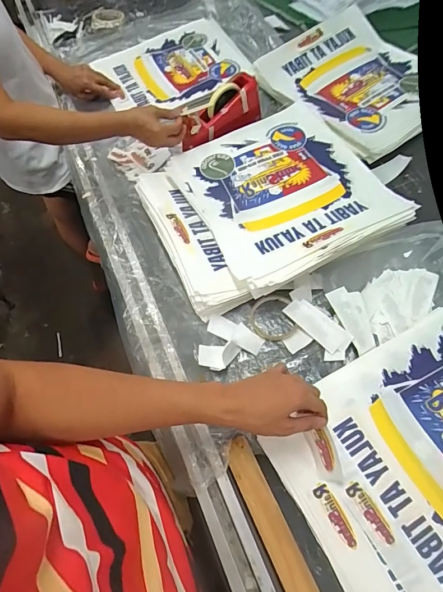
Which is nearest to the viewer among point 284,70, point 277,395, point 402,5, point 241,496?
point 277,395

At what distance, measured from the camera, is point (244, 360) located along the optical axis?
0.62 m

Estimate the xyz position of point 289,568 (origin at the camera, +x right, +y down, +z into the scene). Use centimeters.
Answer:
(8.4, 33.6, 45.9)

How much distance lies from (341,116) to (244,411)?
702mm

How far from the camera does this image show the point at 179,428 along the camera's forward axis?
1.810ft

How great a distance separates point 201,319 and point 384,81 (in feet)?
2.36

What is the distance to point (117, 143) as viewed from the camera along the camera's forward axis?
2.909ft

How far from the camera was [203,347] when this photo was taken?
2.061ft

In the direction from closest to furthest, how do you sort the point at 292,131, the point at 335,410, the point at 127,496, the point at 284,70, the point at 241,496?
the point at 127,496
the point at 241,496
the point at 335,410
the point at 292,131
the point at 284,70

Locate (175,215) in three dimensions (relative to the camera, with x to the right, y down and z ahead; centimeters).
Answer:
(-8.7, -15.4, 71.0)

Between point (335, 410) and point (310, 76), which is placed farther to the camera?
point (310, 76)

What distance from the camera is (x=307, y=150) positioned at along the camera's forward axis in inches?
30.74

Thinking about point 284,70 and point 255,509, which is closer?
point 255,509

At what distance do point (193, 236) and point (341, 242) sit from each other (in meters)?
0.27

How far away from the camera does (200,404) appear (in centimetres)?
42.9

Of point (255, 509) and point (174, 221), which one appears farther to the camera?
point (174, 221)

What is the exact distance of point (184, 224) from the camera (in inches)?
27.80

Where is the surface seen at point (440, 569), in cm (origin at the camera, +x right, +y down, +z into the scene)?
(27.5, 34.2, 46.6)

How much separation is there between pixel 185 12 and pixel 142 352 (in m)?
1.05

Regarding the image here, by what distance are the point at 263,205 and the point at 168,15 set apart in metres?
0.83

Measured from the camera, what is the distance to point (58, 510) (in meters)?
0.31

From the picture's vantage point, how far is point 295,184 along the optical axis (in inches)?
29.25

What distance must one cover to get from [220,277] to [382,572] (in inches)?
18.49
